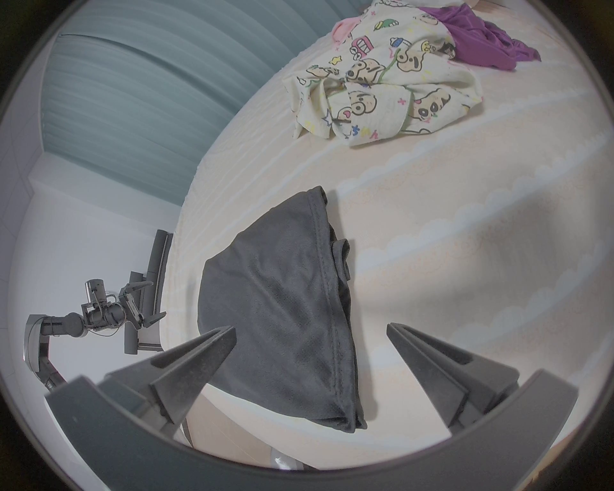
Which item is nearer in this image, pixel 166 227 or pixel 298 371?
pixel 298 371

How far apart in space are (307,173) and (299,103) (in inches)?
4.83

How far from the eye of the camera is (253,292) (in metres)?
0.192

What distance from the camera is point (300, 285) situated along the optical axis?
15.4 cm

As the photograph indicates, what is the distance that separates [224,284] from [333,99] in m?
0.307

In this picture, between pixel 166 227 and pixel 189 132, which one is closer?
pixel 189 132

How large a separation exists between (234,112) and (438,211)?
1683 mm

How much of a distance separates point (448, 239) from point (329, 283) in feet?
0.322

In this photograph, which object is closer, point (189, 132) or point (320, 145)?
point (320, 145)

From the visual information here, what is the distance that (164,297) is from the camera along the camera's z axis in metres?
0.682

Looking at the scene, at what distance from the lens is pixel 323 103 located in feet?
0.564

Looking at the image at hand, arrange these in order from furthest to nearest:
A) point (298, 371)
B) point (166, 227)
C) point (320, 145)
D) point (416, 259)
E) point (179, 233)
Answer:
point (166, 227) → point (179, 233) → point (320, 145) → point (298, 371) → point (416, 259)

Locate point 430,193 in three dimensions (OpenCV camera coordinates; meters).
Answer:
(0.100, -0.042, 0.111)

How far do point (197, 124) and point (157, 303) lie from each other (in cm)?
201.7

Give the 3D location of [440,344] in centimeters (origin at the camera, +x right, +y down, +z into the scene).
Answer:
(5.7, 4.2, 5.3)

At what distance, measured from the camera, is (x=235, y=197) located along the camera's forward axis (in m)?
0.353

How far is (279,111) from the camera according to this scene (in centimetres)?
36.7

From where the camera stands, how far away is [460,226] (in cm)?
9.3

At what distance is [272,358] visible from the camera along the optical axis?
0.152m

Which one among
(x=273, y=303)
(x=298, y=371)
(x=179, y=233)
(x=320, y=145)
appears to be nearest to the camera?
(x=298, y=371)

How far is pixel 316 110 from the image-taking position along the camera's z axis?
0.174 metres

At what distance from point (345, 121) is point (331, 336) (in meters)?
0.237

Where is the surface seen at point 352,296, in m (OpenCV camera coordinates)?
(0.039, 0.043, 0.134)
